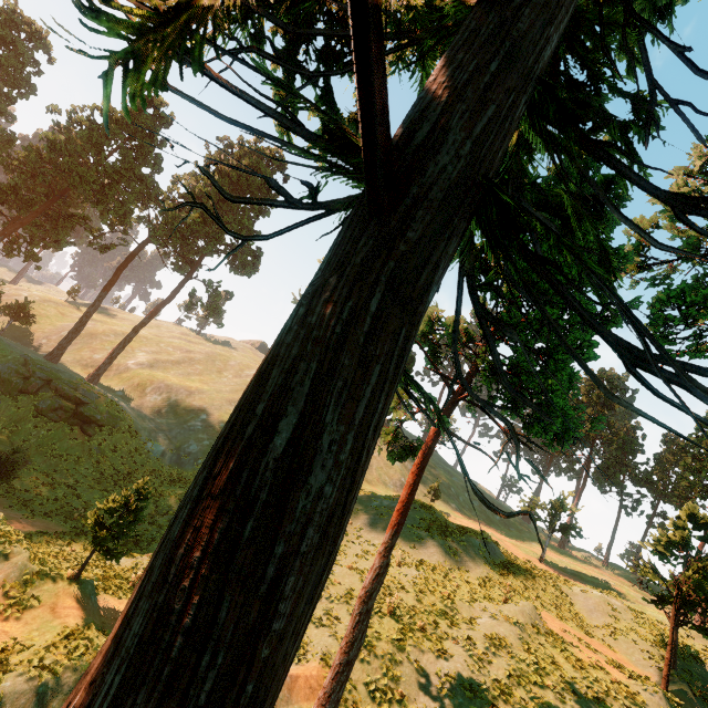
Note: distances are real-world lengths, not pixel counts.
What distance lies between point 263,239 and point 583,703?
19.8 meters

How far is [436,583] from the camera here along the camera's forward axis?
20.3 m

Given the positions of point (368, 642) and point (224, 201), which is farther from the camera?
point (224, 201)

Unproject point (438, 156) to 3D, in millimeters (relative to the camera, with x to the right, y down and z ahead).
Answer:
(885, -2066, 3703)

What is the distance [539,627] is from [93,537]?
20393 millimetres

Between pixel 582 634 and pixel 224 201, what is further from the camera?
pixel 224 201

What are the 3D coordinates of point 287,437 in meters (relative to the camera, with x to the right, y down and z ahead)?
(-0.52, 0.64, 2.73)

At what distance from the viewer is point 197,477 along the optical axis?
299cm

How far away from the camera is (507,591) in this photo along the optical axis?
66.6 ft

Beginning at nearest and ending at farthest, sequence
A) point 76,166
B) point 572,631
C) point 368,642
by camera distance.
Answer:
point 368,642
point 572,631
point 76,166

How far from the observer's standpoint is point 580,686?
1412 cm

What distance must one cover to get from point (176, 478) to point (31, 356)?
16.5 metres

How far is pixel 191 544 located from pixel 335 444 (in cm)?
125

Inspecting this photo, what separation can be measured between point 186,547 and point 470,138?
15.4 ft

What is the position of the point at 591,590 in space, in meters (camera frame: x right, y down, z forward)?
(17.98, 17.90, 26.83)

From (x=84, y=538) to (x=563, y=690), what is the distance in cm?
2518

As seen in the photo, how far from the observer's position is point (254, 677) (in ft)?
8.02

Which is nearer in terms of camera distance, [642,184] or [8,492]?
[642,184]

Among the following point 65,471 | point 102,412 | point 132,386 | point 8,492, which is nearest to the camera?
point 8,492

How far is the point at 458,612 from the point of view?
1798 centimetres

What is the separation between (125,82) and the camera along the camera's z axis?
2648mm

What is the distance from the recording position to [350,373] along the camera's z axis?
9.70 ft

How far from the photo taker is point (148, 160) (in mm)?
38719
